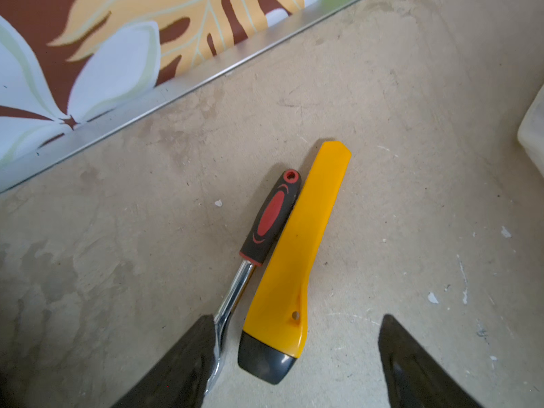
**Please find the distance between the art knife @ (292, 254) and the gripper's fingertips.**
about 5.8cm

**Does the extended centerline of the gripper come within 1.1cm of the ratchet @ (271, 215)?**
no

**Move the jaws to point at the back rail @ (185, 89): how far each way?**
left 10.4cm, up 7.9cm

**How far ahead of the fingertips, along the gripper's axis, is the ratchet @ (271, 215)?**
about 7.1cm

